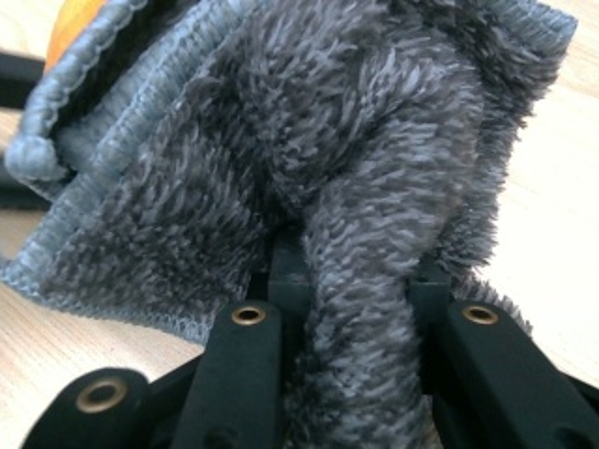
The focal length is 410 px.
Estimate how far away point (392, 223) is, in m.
0.080
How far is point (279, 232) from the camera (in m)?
0.100
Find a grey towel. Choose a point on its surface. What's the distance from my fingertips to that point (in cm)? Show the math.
Where the fingertips would meet: pixel (336, 248), depth ~ 11.2 cm
Grey towel: pixel (283, 141), depth ~ 9.1 cm
Forward = object depth - fingertip depth = 9.1 - 11.2 = -2.1 cm
Right of the fingertips ~ -1.3 cm
Down from the fingertips ~ -2.5 cm
Distance = sqrt(forward**2 + right**2 + down**2) = sqrt((-2.1)**2 + (-1.3)**2 + (-2.5)**2) = 3.5 cm
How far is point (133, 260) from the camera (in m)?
0.091
